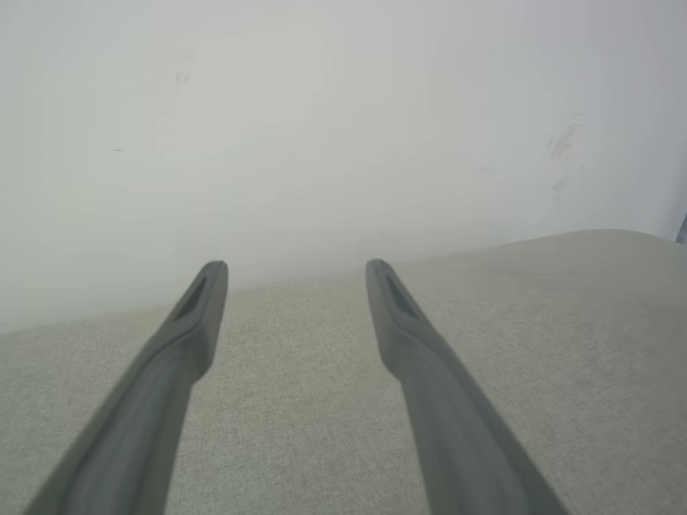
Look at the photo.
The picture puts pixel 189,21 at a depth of 44.2 centimetres.
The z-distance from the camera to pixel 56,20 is 38.9 centimetres.
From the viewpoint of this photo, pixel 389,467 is 22.7 centimetres away.
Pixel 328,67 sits 52.9 centimetres from the camera.
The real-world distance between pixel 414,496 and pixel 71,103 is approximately 58.4 centimetres.
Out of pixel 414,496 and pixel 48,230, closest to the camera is pixel 414,496.
